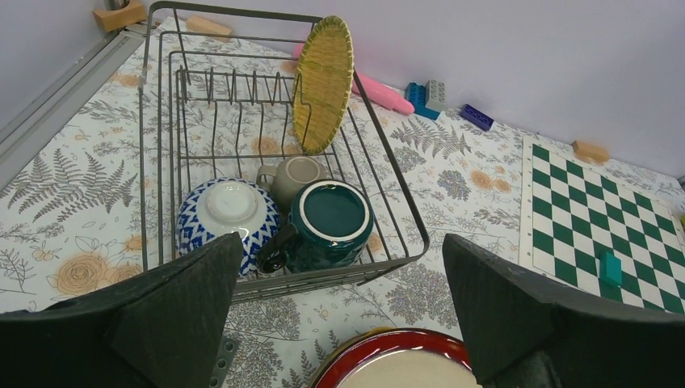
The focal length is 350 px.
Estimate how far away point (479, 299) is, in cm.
10.9
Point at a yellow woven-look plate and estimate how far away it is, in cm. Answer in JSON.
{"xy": [326, 58], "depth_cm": 46.5}
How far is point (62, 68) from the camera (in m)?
0.52
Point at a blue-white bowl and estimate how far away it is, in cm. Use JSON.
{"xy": [227, 206], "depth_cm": 34.1}
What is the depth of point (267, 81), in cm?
58.7
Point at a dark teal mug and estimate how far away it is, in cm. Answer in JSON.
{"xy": [320, 242], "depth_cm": 31.3}
